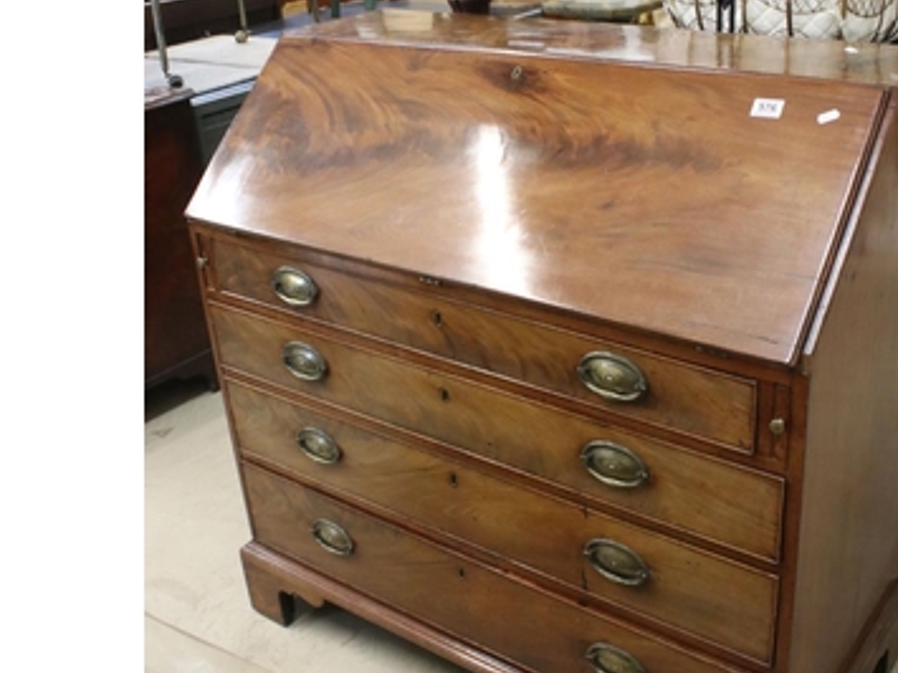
So which is further, the bottom drawer near [517, 623] or the mahogany bureau?
The bottom drawer lies farther out.
Length of the top drawer near [497, 342]? I need it in centimetres.
Roughly 81 centimeters at its longest.
depth from camera for the top drawer near [497, 342]
I need it in centimetres.
Approximately 214 centimeters.
